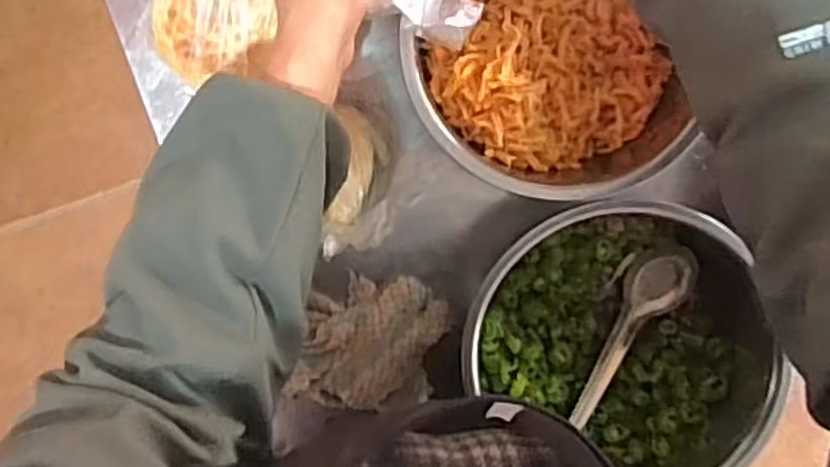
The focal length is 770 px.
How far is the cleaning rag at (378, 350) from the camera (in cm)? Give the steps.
Opposite edges: (306, 329), (449, 328)
Actual span ≈ 10.5 cm
Span in pixels = √((449 - 306)² + (329 - 328)²) = 143 px
Depth = focal length · actual span / span in pixels = 770 · 10.5 / 143 = 56.5 cm
